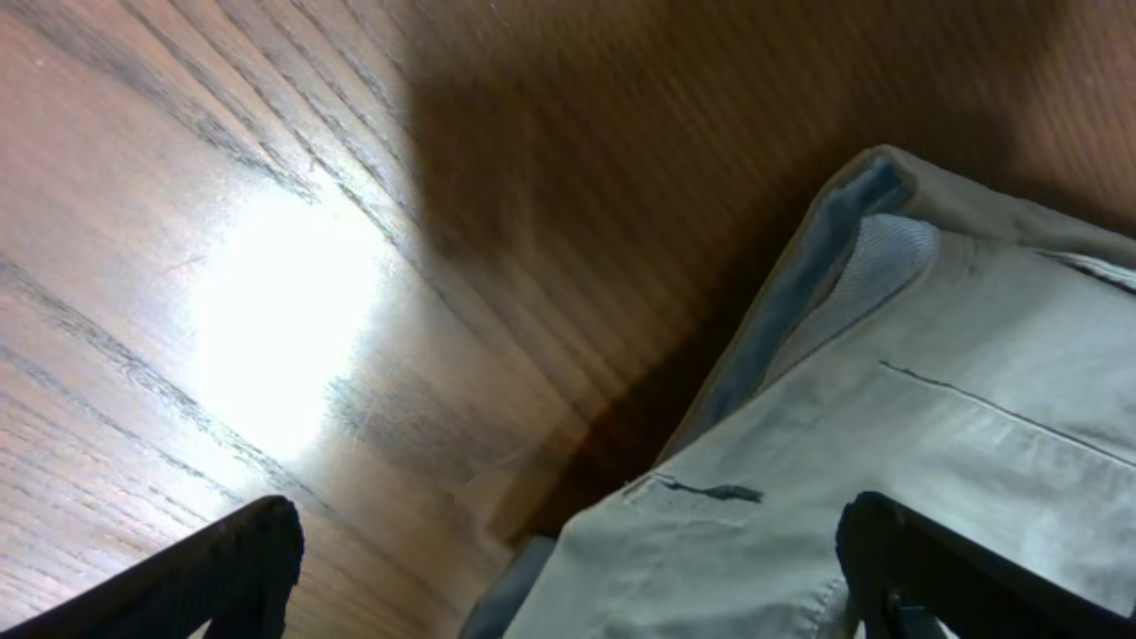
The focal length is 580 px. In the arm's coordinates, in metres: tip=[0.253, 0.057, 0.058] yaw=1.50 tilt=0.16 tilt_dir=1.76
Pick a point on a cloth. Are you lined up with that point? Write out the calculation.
Cloth: pixel (948, 405)
Where the gripper would land: (530, 338)
Error right in the image ≈ 0.122 m
Error up in the image ≈ -0.020 m
Image right, in the arm's axes = (cos(yaw), sin(yaw)) = (cos(1.50), sin(1.50)) = (0.071, 0.997)
Image up, in the arm's axes = (-sin(yaw), cos(yaw)) = (-0.997, 0.071)
Move = error right · image right + error up · image up = 0.122 · (0.071, 0.997) + (-0.020) · (-0.997, 0.071) = (0.029, 0.120) m
New position = tip + move = (0.253, 0.057) + (0.029, 0.120) = (0.282, 0.177) m
Length of the move = √(0.029² + 0.120²) = 0.123 m
Lined up (within 0.02 m)? 0.123 ≥ 0.02, so no
